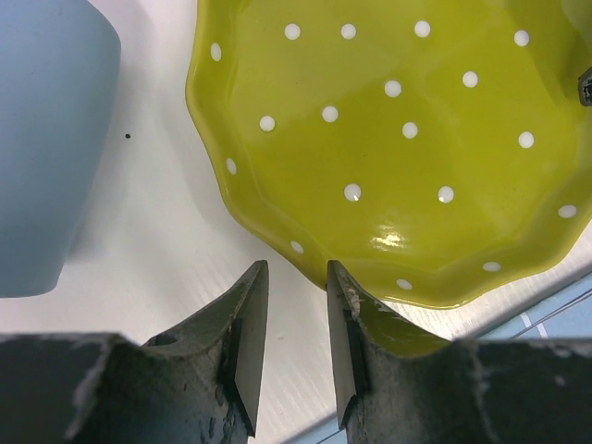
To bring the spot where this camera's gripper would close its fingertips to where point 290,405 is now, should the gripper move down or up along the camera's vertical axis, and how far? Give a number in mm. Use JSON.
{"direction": "down", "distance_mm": 65}

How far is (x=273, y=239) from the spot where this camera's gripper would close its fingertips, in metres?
0.015

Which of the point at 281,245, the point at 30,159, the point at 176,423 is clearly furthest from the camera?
the point at 281,245

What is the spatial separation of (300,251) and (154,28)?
0.394 ft

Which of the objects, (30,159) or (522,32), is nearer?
(30,159)

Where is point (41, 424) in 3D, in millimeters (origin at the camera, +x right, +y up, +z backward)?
(-21, -17, -29)

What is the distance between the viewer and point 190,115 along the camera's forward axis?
148 millimetres

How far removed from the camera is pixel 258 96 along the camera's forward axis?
0.519 feet

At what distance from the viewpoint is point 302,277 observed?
164mm

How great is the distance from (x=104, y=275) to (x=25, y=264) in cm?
4.3

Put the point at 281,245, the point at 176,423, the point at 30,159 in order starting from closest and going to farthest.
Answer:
the point at 176,423
the point at 30,159
the point at 281,245

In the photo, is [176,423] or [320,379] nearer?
[176,423]

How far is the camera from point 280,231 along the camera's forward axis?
0.153 m

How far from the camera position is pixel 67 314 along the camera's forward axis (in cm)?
16.1

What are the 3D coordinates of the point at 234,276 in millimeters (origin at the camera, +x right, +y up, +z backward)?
(-30, -25, -163)

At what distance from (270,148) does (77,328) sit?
11.9 centimetres

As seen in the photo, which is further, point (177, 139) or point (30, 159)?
point (177, 139)

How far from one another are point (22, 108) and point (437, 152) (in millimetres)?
157

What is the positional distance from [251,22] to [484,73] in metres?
0.106

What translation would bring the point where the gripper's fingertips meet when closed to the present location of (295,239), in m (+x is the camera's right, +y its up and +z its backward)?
(0.000, 0.012, -0.005)

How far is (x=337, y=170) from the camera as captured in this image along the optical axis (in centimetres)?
15.9

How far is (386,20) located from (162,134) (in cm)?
11.2

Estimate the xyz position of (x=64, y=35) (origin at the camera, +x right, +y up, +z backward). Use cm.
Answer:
(-8.0, 6.3, -12.0)

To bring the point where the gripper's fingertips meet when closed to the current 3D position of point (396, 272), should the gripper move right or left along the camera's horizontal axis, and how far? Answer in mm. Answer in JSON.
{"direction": "right", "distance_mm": 43}

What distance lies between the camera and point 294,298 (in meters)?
0.164

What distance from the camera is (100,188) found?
0.161 meters

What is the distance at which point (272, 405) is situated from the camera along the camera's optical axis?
0.164 m
